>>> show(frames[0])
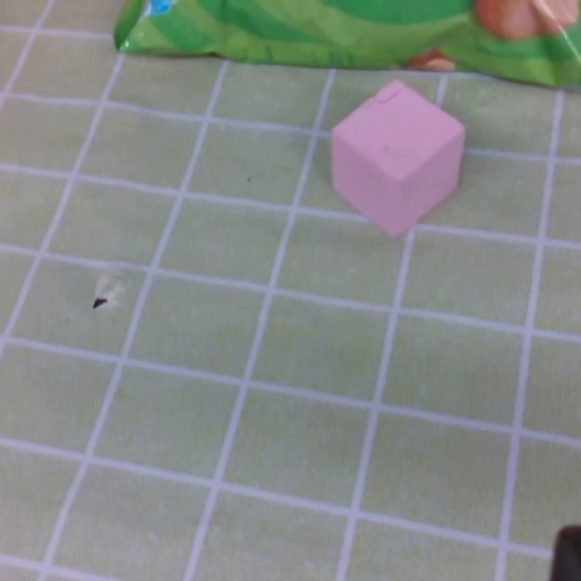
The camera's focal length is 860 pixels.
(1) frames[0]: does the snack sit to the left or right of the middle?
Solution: right
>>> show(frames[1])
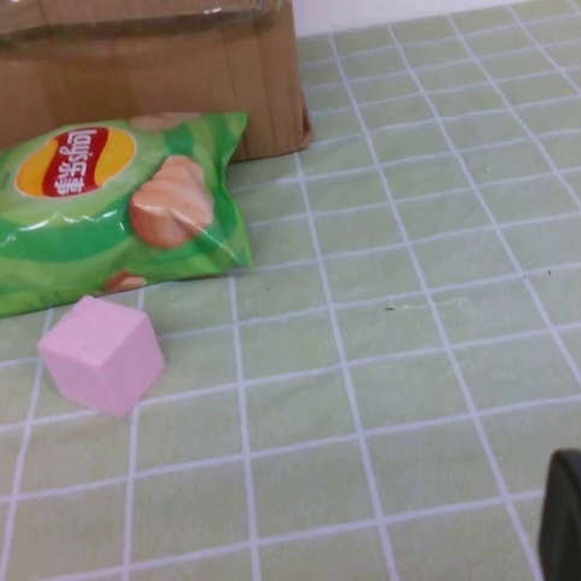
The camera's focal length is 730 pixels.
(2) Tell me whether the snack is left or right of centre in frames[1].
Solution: left
